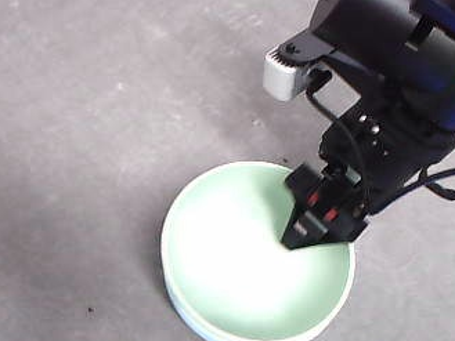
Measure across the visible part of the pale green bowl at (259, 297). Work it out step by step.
True size ≈ 14.3 cm
Edge pixels: (187, 187), (313, 337)
Apparent size = √((313 - 187)² + (337 - 187)²) = 196 px
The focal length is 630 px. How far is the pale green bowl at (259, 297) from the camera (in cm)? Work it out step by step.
Depth = focal length · true size / apparent size = 630 · 14.3 / 196 = 46.0 cm
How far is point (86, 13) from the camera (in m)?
0.625
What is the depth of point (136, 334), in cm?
48.9
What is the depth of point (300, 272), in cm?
46.9
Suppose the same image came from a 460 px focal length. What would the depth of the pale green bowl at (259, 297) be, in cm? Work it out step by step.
Depth = focal length · true size / apparent size = 460 · 14.3 / 196 = 33.6 cm
